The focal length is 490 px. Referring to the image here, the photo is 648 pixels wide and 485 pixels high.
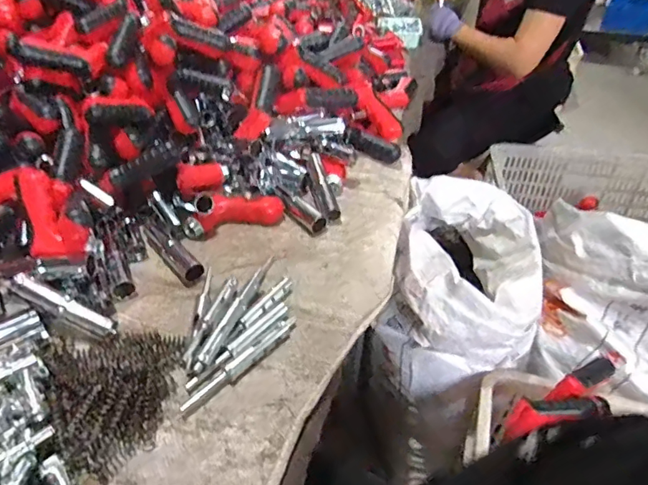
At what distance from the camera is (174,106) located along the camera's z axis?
2.447ft

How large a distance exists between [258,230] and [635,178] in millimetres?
1363

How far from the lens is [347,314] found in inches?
22.28

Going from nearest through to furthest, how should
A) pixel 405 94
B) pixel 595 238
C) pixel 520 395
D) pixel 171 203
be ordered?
pixel 171 203 → pixel 520 395 → pixel 595 238 → pixel 405 94

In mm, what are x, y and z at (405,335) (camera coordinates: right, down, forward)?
(141, 163, 863)

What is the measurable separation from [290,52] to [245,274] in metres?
0.422

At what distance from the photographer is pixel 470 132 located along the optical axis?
1.601 m

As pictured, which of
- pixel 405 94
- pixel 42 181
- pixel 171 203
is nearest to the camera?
pixel 42 181

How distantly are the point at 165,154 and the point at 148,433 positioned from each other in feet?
1.257

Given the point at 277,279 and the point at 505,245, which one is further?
the point at 505,245

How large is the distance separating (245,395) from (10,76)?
65.3 cm

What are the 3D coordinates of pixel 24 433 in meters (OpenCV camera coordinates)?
(-0.275, 0.175, 0.426)

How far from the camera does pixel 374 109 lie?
86.8 cm

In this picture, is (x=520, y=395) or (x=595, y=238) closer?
(x=520, y=395)

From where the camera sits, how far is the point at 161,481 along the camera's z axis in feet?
1.351

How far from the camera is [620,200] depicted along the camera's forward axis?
161.4 cm

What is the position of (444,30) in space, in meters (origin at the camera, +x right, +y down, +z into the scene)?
(0.351, -0.623, 1.456)

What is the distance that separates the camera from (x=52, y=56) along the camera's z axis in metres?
0.689

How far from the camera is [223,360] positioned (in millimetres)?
501

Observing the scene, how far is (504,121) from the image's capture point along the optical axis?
1590mm

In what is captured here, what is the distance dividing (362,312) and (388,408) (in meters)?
0.531

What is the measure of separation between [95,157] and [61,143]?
0.047 m
